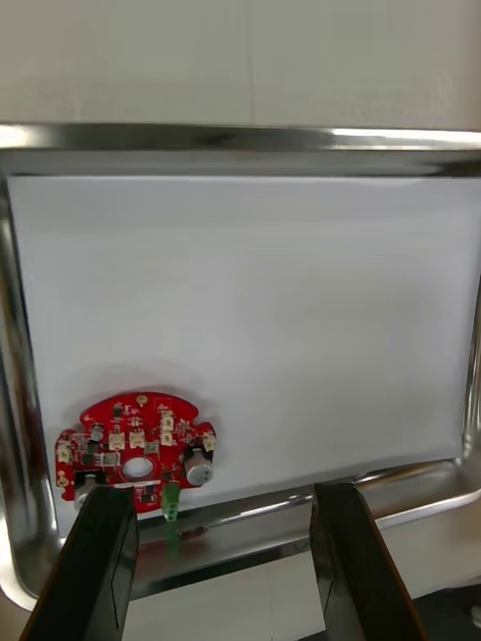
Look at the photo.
From the lens, the spot at (60, 299) is about 21 cm away.
The actual distance between the spot at (273, 208) and the spot at (62, 235) is close to 12 cm.
Seen from the camera, the spot at (148, 159) lies at a depth of 19 cm.
Measured from the camera, the spot at (86, 247) is 21 cm away.
In this image, the depth of the spot at (273, 208) is roughly 23 cm.
In camera coordinates, the spot at (61, 59) has a depth of 19 cm.
